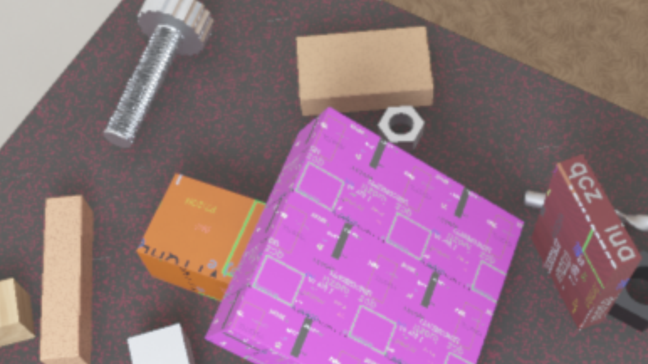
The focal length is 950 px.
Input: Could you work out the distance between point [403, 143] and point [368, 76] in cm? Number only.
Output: 5.1
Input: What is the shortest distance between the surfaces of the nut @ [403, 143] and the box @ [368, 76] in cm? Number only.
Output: 0.7
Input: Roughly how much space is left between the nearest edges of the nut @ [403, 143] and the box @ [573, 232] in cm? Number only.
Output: 9.6
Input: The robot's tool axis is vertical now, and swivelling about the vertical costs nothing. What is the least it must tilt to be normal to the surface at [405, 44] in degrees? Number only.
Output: 0
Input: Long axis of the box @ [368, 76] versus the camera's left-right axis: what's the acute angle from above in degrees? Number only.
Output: 3
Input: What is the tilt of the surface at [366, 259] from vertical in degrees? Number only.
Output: 62
